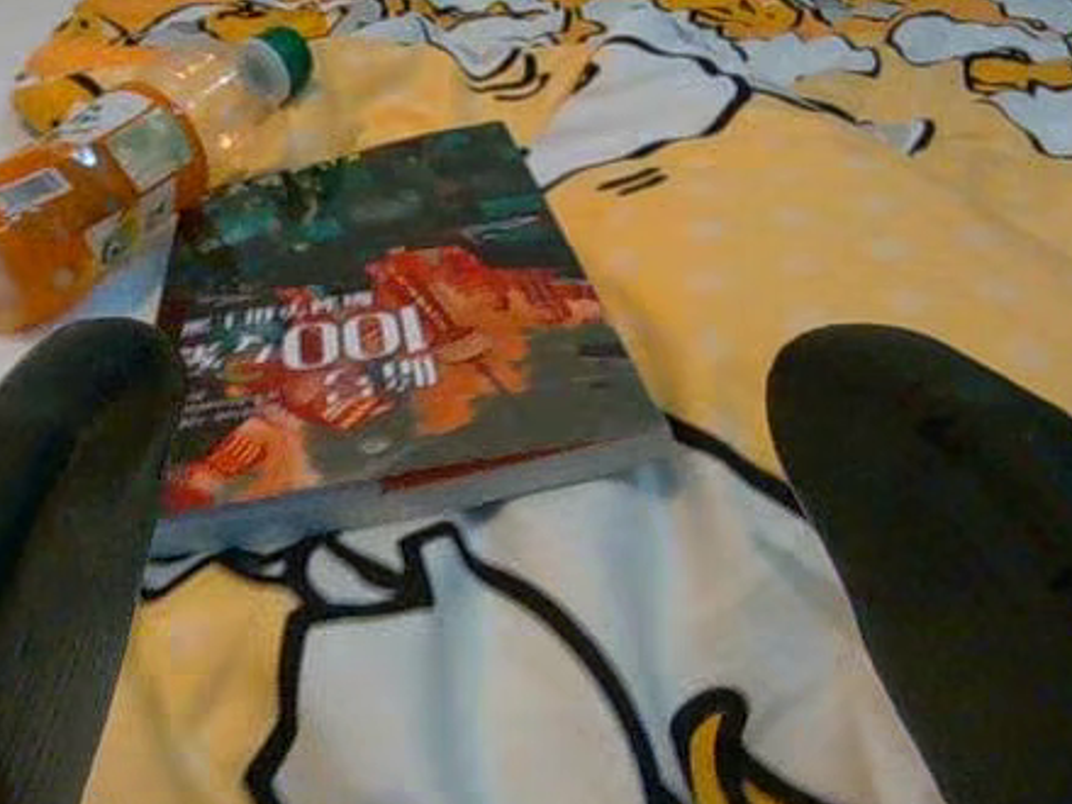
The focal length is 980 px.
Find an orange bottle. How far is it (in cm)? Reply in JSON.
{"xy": [23, 230], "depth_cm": 31.6}
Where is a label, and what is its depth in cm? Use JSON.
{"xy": [45, 186], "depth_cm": 32.6}
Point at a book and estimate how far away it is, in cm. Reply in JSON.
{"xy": [400, 347], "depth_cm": 28.4}
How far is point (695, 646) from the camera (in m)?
0.215
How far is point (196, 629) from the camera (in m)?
0.212
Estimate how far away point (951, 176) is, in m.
0.427
